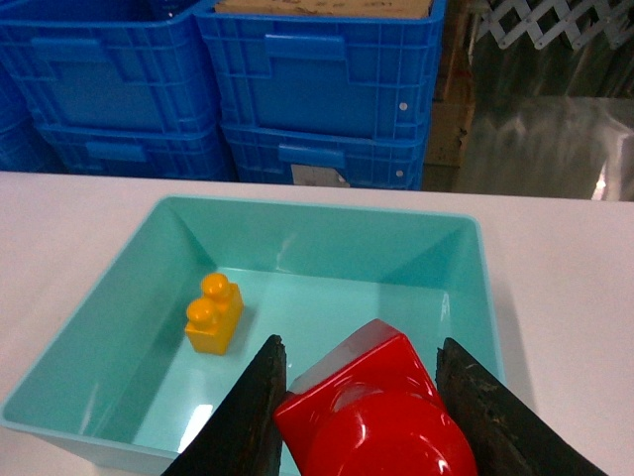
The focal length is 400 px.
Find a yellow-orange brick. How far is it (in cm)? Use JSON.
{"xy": [213, 313], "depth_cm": 35.7}
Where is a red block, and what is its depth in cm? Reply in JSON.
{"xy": [381, 411], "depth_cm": 6.7}
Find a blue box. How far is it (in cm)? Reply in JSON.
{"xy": [117, 94], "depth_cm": 58.1}
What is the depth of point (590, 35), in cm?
122.2
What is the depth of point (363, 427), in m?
0.065
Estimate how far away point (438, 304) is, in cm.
41.6
